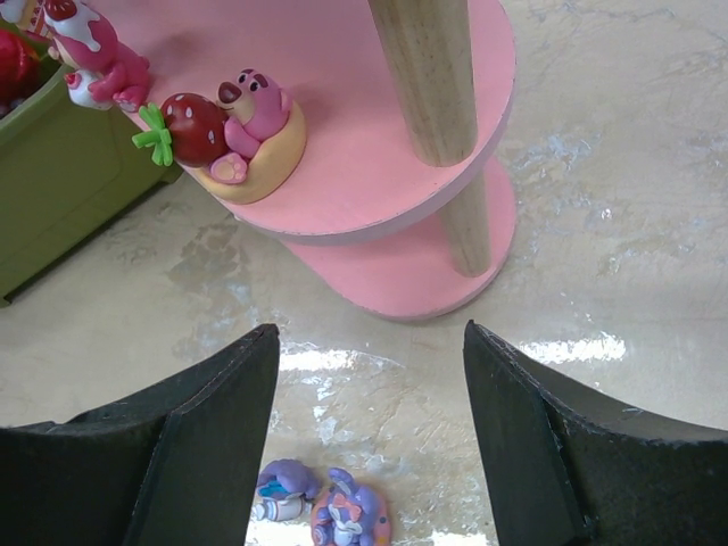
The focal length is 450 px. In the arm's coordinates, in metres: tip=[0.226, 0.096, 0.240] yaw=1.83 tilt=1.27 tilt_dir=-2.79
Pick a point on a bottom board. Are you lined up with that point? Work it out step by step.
Bottom board: pixel (400, 275)
Going straight down, the gripper lands at: (454, 404)
Error right in the picture: about -0.034 m
Error up in the picture: about 0.100 m
Picture right, in the arm's axes = (cos(yaw), sin(yaw)) = (cos(1.83), sin(1.83)) = (-0.256, 0.967)
Picture up, in the arm's axes = (-sin(yaw), cos(yaw)) = (-0.967, -0.256)
Move = error right * picture right + error up * picture up = -0.034 * (-0.256, 0.967) + 0.100 * (-0.967, -0.256) = (-0.088, -0.058) m
New position = tip + move = (0.226, 0.096) + (-0.088, -0.058) = (0.138, 0.038) m
Distance to move = sqrt((-0.088)^2 + (-0.058)^2) = 0.105 m
Lined up (within 0.02 m)? 0.105 >= 0.02, so no
